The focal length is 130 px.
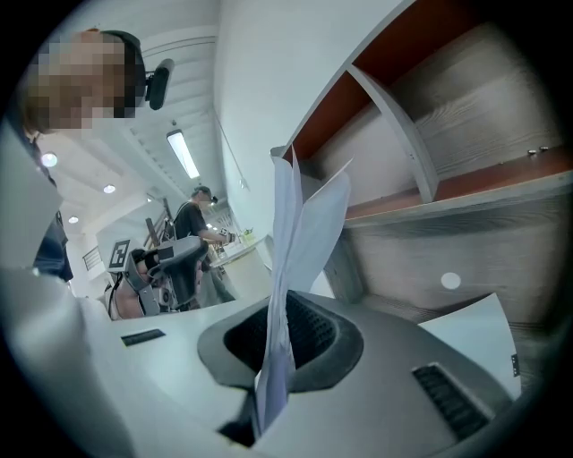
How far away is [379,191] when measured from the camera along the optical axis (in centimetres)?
28.8

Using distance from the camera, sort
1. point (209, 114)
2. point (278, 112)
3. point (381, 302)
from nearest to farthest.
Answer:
point (381, 302) < point (278, 112) < point (209, 114)

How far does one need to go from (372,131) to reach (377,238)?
0.898 ft

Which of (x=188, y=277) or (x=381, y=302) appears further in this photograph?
(x=381, y=302)

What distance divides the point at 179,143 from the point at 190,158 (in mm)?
394

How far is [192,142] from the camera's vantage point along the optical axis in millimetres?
1722

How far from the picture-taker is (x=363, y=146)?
26.6 cm

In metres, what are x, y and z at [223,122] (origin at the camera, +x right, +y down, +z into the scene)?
(-0.688, -1.140, 1.183)

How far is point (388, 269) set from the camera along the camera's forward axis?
0.339 meters

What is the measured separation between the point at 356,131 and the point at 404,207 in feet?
0.758

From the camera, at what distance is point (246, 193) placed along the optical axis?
4.866 feet

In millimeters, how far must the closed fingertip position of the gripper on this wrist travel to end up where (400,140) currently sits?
336

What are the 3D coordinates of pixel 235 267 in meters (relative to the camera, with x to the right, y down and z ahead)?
(-0.347, 0.274, 0.879)

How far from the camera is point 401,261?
0.955 feet

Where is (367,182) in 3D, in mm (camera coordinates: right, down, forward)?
(206, -113, 305)

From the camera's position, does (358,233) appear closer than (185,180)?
Yes

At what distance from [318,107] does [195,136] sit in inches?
94.19

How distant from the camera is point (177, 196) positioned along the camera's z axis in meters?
2.727

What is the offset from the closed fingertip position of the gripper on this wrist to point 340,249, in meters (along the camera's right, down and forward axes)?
(0.191, 0.022, 0.331)

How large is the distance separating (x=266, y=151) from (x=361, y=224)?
0.608 metres

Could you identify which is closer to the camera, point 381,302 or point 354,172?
point 354,172

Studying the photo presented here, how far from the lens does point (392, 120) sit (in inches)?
7.25

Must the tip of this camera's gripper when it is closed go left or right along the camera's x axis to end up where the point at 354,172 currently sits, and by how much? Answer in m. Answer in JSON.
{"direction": "right", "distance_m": 0.188}

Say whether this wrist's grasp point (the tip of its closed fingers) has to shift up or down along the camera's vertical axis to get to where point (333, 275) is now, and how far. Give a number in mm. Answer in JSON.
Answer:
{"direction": "down", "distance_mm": 108}

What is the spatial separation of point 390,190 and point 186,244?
0.429 m

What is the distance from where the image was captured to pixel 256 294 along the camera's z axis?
0.929 m

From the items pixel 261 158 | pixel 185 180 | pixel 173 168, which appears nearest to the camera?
pixel 261 158
